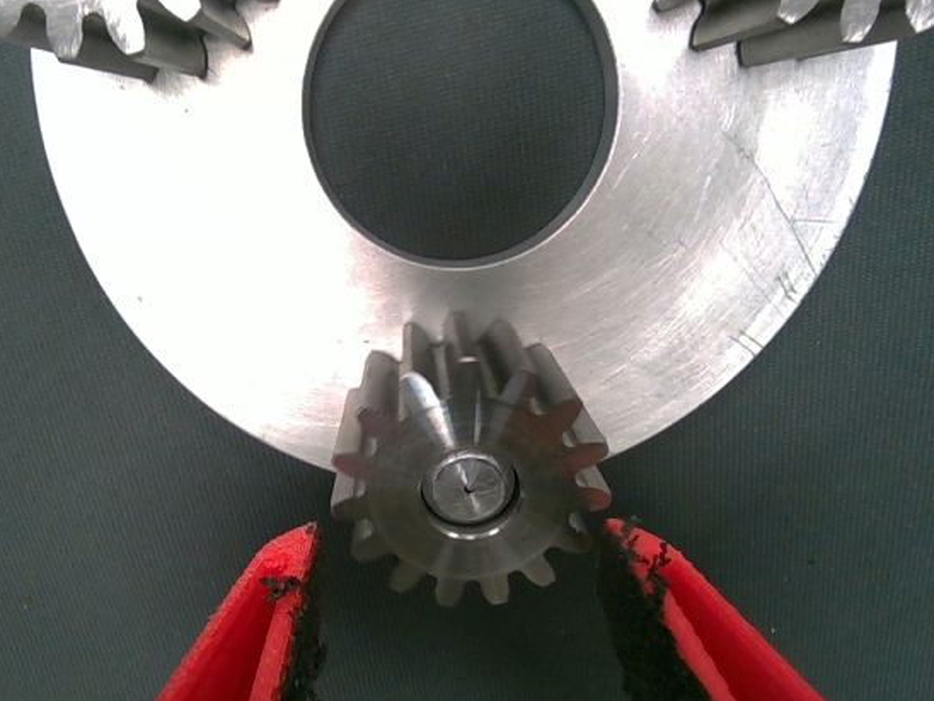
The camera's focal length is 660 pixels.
Please identify which of the round metal plate and the larger gear at [135, 23] is nearest the camera. the larger gear
To pick up the small round feature at [469, 488], how wide is it across? 1.3 centimeters
For this image, determine the depth of the small round feature at [469, 488]. 9.3 centimeters
